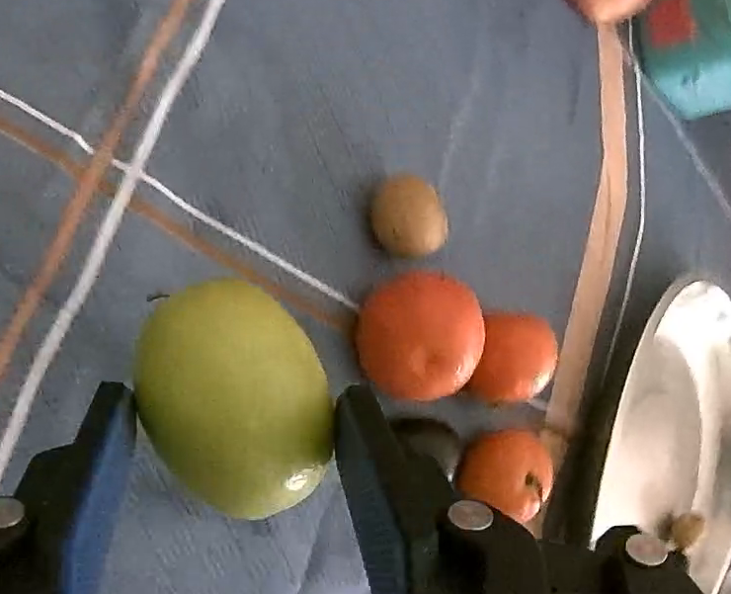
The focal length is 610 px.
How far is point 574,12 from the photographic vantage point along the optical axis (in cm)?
30.2

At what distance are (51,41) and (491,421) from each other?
0.659 feet

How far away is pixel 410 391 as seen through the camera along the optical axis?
0.601 feet

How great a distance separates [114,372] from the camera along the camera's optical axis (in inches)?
5.78

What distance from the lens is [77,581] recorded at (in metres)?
0.07

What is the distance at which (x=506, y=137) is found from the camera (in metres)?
0.24

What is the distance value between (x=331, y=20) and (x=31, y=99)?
4.25 inches

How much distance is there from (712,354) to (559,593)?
0.35 metres

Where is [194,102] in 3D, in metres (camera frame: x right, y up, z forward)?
(-0.048, 0.056, 0.164)

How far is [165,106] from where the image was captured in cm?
15.9

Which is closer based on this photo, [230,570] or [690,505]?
[230,570]

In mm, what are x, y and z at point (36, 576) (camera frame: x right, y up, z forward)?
(-40, -38, 65)

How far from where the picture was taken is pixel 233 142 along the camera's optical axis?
0.17m

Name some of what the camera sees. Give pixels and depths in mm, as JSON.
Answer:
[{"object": "green mango", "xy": [232, 395], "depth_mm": 110}]

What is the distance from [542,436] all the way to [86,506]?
21.0 cm

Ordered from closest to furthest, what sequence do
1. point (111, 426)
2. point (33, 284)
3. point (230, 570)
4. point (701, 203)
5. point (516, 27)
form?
point (111, 426) → point (33, 284) → point (230, 570) → point (516, 27) → point (701, 203)

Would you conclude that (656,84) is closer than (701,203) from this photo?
Yes

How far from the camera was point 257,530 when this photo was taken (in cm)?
17.0
